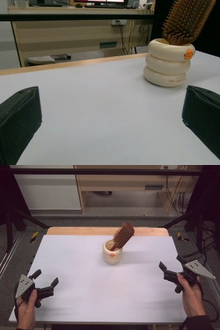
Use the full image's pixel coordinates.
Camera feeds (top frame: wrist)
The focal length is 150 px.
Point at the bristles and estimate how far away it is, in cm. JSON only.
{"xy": [187, 17], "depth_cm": 32.8}
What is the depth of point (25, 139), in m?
0.073
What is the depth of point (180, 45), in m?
0.340
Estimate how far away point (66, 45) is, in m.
1.472
